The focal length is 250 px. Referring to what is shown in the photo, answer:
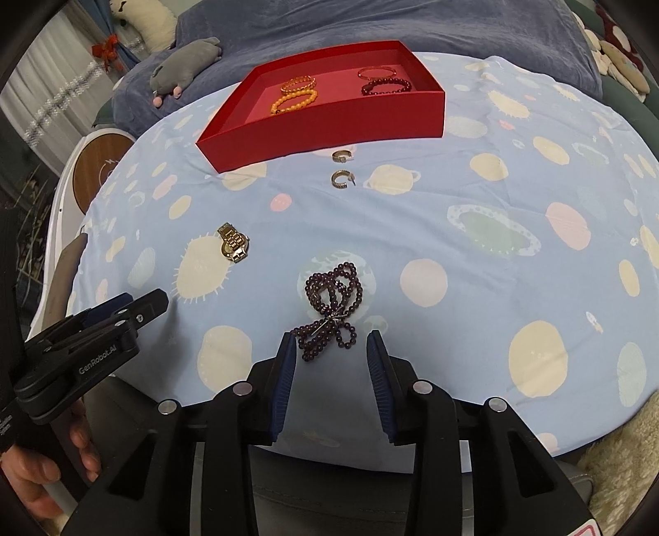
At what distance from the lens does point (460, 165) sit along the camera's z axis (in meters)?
0.177

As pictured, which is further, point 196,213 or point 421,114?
point 196,213

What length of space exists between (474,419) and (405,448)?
6.5cm

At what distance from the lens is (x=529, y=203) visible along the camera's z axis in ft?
0.488

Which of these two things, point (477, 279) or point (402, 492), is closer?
point (402, 492)

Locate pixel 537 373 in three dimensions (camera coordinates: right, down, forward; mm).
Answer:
(120, 56, 104)

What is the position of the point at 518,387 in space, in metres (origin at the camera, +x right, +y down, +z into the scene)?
(0.106, 0.062, 0.106)

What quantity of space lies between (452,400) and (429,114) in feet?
0.705

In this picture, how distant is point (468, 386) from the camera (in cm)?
11.6

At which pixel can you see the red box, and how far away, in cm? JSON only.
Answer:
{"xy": [329, 124], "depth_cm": 19.7}

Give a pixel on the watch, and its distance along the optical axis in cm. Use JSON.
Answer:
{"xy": [233, 243], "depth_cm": 19.0}

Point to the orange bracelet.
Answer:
(294,101)

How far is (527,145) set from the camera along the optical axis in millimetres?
173

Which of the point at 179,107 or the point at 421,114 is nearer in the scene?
the point at 421,114

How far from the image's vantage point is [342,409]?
128 millimetres

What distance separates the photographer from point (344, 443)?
119 millimetres

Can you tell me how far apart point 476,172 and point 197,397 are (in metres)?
0.273

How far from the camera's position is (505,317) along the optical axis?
12.5 centimetres

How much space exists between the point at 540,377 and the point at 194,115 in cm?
64.7

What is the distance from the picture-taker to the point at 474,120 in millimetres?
201
